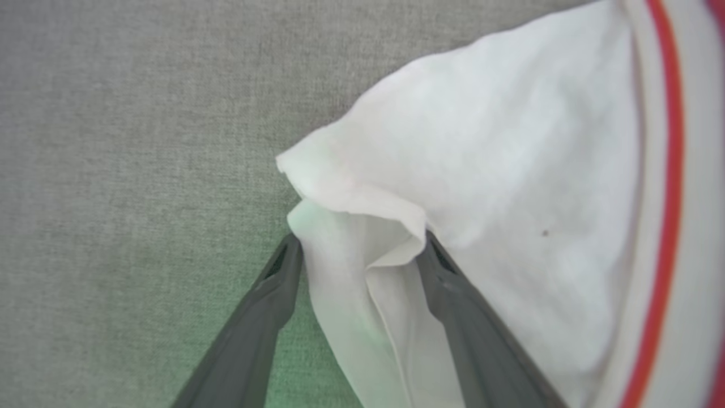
Pixel (169, 291) — depth?
0.103 m

Could you estimate how far pixel (94, 170) is from the camera?
0.110 m

Say how far pixel (419, 71) is from pixel (481, 171).
0.045 m

Where along the depth axis is pixel (241, 73), counting from the camera?
0.111 m

Pixel (474, 127) and pixel (241, 73): distance?
0.094 m

How far apart are pixel (169, 291) and pixel (127, 219) in real space, point to point?
0.033 m

